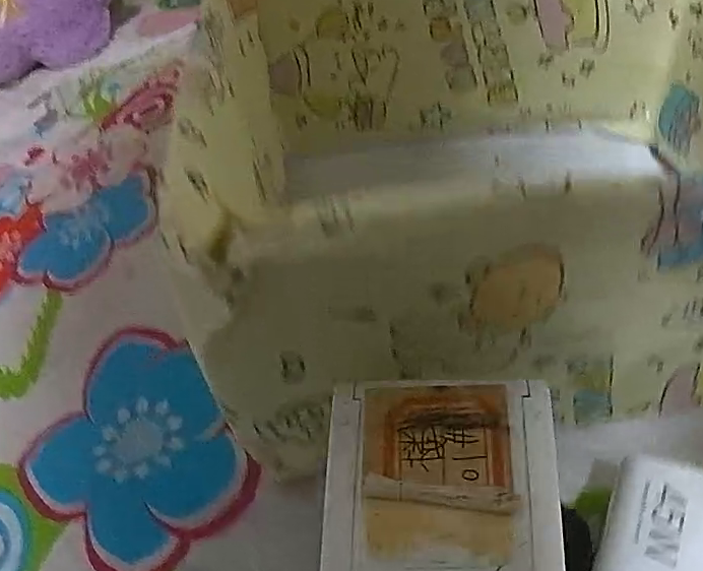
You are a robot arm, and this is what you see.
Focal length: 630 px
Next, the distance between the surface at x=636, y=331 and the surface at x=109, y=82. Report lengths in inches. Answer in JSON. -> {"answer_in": 14.2}
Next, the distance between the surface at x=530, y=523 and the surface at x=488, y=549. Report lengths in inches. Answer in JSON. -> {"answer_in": 0.4}
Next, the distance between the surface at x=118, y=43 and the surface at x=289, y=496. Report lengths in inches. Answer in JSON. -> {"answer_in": 15.1}
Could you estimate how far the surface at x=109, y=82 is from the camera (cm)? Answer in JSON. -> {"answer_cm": 37.4}
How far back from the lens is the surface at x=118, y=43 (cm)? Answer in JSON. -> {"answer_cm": 42.1}
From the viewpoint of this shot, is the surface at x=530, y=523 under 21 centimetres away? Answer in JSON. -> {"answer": true}
